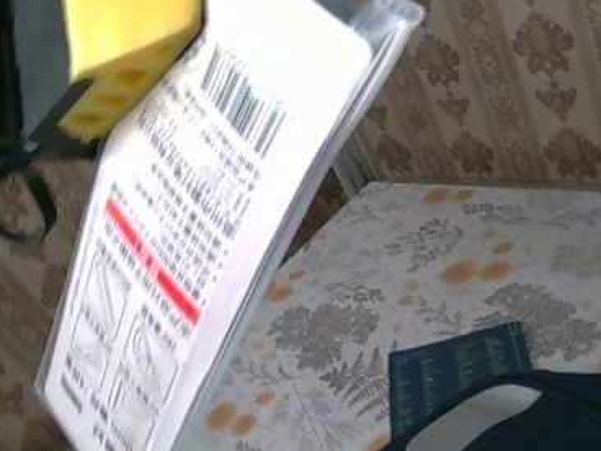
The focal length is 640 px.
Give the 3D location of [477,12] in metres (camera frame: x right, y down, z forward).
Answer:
(0.193, -0.232, 0.730)

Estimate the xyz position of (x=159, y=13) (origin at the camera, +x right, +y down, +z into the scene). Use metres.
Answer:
(-0.036, -0.053, 0.165)

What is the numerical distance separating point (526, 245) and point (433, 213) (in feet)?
0.53

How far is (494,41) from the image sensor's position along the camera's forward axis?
0.74 metres

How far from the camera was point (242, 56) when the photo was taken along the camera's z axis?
0.515ft

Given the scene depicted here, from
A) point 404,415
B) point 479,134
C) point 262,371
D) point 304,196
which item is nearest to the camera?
point 304,196

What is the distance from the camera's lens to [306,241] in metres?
1.00

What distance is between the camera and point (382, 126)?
958 millimetres

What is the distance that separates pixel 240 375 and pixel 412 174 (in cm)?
42.3

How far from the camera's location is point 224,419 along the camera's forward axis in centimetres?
68.2

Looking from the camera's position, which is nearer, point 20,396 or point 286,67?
point 286,67

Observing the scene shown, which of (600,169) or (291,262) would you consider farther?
(291,262)

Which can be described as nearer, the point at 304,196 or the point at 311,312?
the point at 304,196

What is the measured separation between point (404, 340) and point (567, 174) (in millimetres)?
300

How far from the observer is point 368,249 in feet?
2.75

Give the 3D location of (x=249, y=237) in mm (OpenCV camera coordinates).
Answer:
(-13, 3, 162)

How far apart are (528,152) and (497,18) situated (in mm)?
170

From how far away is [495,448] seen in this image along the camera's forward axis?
38.9 cm

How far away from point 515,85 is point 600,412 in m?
0.45

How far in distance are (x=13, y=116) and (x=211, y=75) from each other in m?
0.08

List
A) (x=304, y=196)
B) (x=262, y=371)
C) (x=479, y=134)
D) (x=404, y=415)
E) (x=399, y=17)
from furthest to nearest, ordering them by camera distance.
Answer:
(x=479, y=134)
(x=262, y=371)
(x=404, y=415)
(x=304, y=196)
(x=399, y=17)

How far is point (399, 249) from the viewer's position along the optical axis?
0.80m

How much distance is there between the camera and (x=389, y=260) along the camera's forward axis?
31.20 inches
